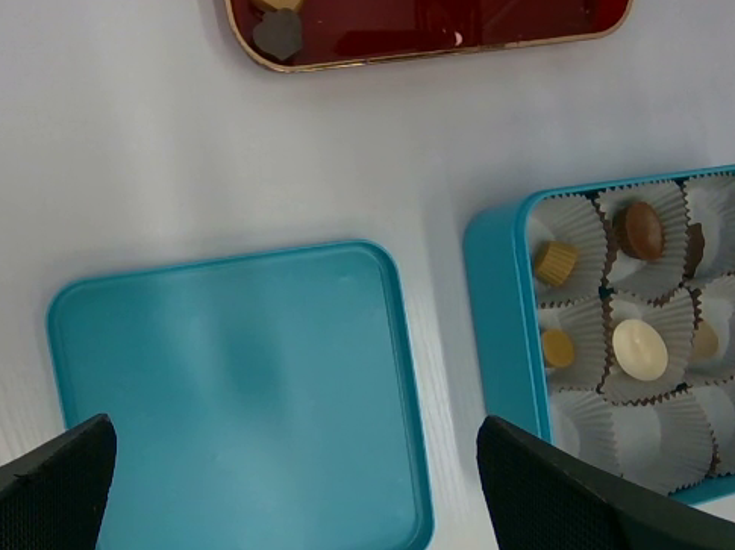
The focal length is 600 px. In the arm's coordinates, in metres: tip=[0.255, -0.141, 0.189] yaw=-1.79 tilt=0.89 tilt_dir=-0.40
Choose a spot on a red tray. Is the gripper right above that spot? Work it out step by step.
Red tray: at (353, 29)
Going straight down, the gripper lands at: (227, 390)
Error right in the picture ≈ 0.067 m
Error up in the picture ≈ 0.196 m
Picture right, in the arm's axes = (cos(yaw), sin(yaw)) = (cos(-1.79), sin(-1.79)) = (-0.217, -0.976)
Picture up, in the arm's axes = (-sin(yaw), cos(yaw)) = (0.976, -0.217)
Move = error right * picture right + error up * picture up = 0.067 * (-0.217, -0.976) + 0.196 * (0.976, -0.217) = (0.177, -0.108) m
Target = tip + move = (0.255, -0.141) + (0.177, -0.108) = (0.432, -0.249) m
Length of the move = sqrt(0.177^2 + (-0.108)^2) = 0.207 m
Lined up (within 0.02 m)? 0.207 >= 0.02, so no
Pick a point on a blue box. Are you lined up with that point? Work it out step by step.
Blue box: at (494, 243)
Going straight down, the gripper lands at: (227, 390)
Error right in the picture ≈ 0.138 m
Error up in the picture ≈ 0.079 m
Picture right, in the arm's axes = (cos(yaw), sin(yaw)) = (cos(-1.79), sin(-1.79)) = (-0.217, -0.976)
Picture up, in the arm's axes = (-sin(yaw), cos(yaw)) = (0.976, -0.217)
Move = error right * picture right + error up * picture up = 0.138 * (-0.217, -0.976) + 0.079 * (0.976, -0.217) = (0.047, -0.152) m
Target = tip + move = (0.255, -0.141) + (0.047, -0.152) = (0.302, -0.293) m
Length of the move = sqrt(0.047^2 + (-0.152)^2) = 0.159 m
Lined up (within 0.02 m)? 0.159 >= 0.02, so no
